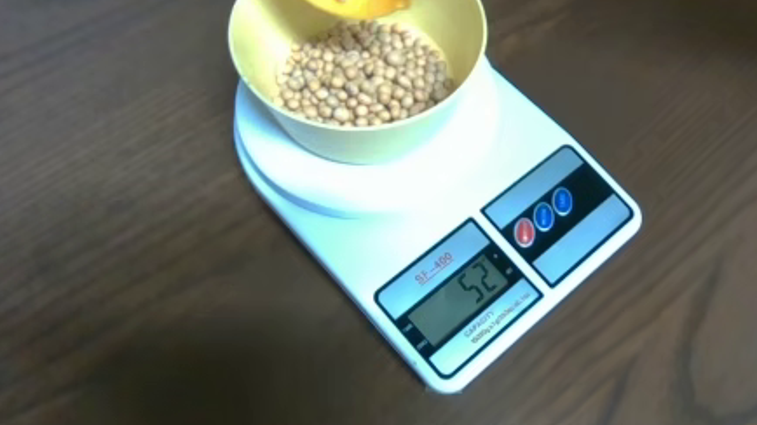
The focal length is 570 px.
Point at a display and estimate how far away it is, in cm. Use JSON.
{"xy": [473, 288], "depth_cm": 28.1}
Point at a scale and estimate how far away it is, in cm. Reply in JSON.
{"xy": [457, 232], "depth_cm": 28.9}
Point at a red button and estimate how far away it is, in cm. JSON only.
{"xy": [524, 227], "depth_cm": 29.4}
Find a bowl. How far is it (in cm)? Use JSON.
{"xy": [276, 21], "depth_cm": 28.1}
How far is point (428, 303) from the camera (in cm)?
27.6
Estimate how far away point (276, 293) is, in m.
0.295
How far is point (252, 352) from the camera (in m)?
0.282
